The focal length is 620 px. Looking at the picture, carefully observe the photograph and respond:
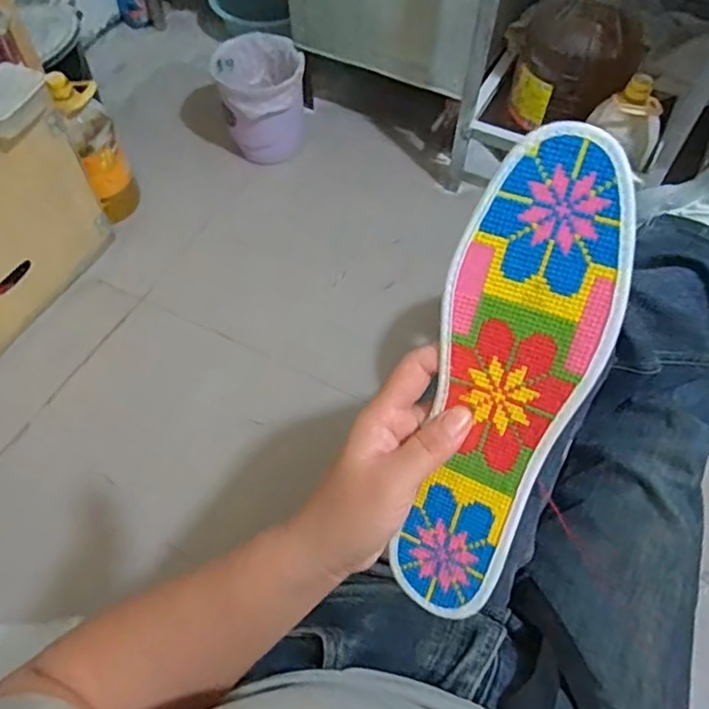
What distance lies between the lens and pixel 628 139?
4.044ft

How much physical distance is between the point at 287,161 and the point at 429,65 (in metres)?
0.41

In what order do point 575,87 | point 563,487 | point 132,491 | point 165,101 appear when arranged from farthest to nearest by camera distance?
point 165,101, point 575,87, point 132,491, point 563,487

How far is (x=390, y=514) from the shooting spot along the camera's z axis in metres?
0.30

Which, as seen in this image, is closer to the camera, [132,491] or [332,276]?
[132,491]

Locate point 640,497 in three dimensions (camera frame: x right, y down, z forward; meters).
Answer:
(0.266, 0.133, 0.574)

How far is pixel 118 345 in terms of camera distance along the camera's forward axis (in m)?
1.30

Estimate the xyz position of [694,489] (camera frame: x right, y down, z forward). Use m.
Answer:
(0.324, 0.129, 0.587)

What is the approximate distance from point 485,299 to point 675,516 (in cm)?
39.7

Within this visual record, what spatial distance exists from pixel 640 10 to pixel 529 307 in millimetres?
1636

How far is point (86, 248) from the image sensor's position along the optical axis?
4.503 feet

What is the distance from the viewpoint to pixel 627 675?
1.550 ft

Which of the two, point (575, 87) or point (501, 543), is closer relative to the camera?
point (501, 543)

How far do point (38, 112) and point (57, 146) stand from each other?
0.08 meters

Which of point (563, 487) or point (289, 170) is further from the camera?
point (289, 170)

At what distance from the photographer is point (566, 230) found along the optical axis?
27.9 cm

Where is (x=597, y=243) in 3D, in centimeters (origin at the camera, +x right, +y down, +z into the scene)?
(10.9, -5.0, 27.5)

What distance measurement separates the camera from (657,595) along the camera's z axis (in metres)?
0.52

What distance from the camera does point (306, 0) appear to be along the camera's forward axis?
1431 millimetres

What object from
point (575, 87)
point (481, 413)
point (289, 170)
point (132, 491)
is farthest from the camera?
point (289, 170)

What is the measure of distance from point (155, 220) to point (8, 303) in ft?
1.21

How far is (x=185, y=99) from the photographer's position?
1747 millimetres

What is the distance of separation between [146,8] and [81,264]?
0.98 meters
